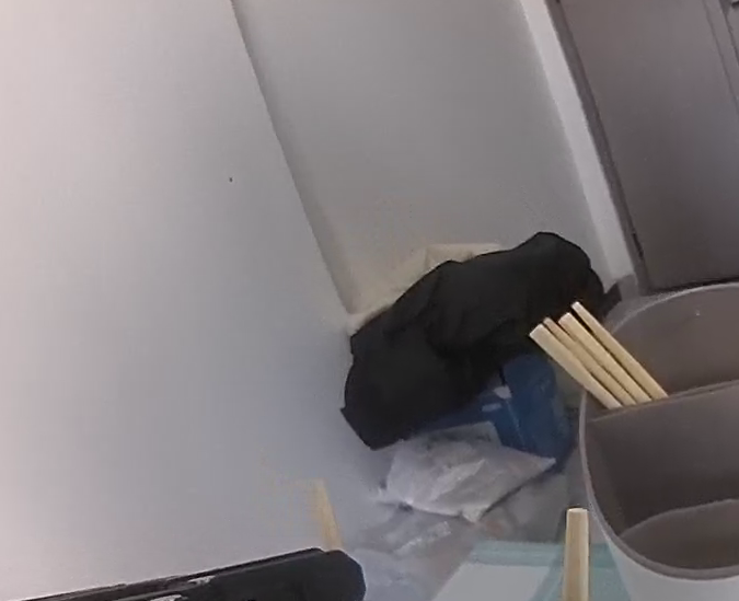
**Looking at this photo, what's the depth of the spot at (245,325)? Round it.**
125 cm

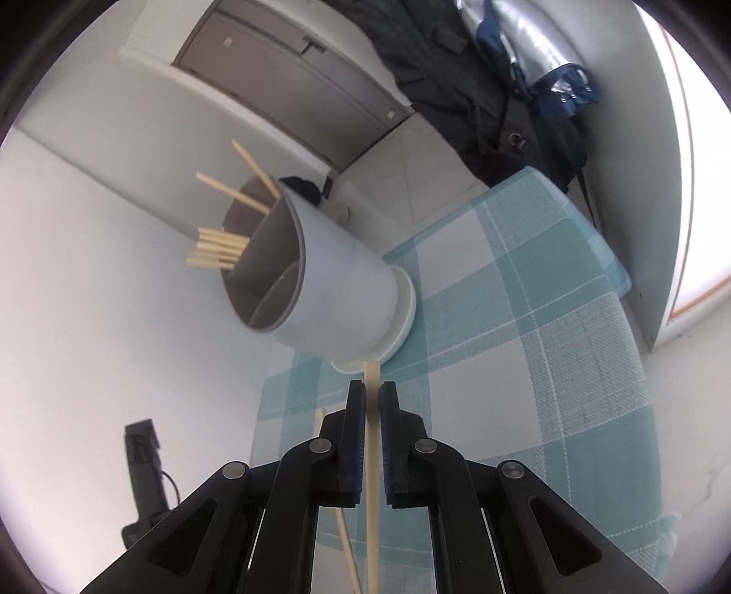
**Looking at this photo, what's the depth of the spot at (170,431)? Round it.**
76 cm

